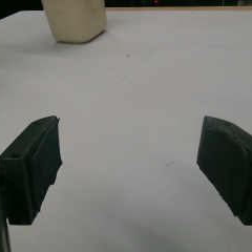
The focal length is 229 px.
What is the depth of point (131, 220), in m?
0.136
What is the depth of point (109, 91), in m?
0.249
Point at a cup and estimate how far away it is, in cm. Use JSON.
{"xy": [76, 20], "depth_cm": 34.7}
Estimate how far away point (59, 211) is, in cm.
14.8
